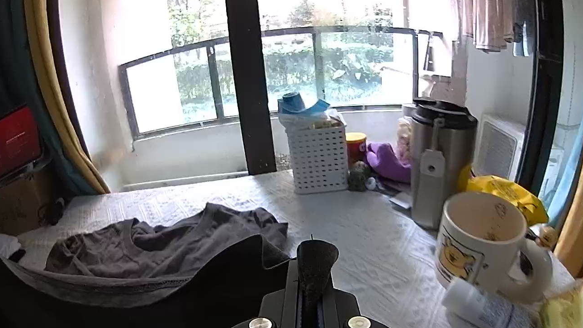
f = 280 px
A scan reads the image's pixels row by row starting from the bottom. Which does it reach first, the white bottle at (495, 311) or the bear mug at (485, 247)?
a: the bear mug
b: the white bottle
b: the white bottle

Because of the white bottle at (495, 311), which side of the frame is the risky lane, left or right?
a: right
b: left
a: right

